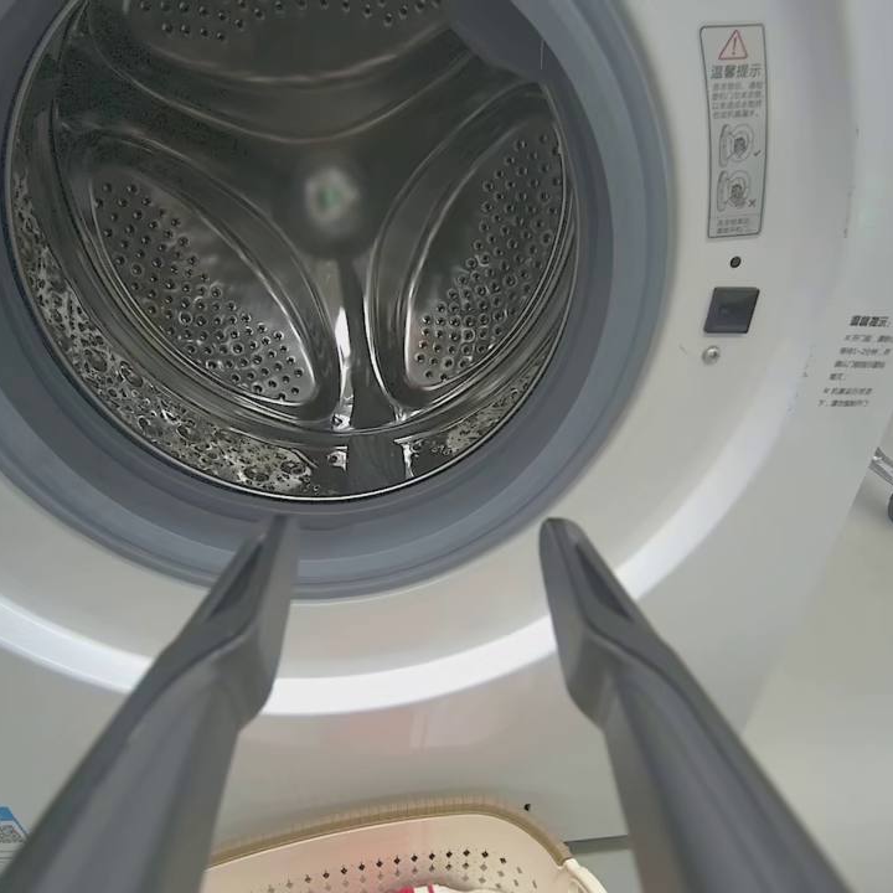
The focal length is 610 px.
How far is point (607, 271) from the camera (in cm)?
25.6
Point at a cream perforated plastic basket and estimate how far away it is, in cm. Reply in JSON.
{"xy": [459, 845], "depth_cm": 38.8}
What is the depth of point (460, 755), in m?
0.388
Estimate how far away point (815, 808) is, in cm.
53.4
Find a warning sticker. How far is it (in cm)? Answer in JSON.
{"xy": [734, 45], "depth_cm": 21.6}
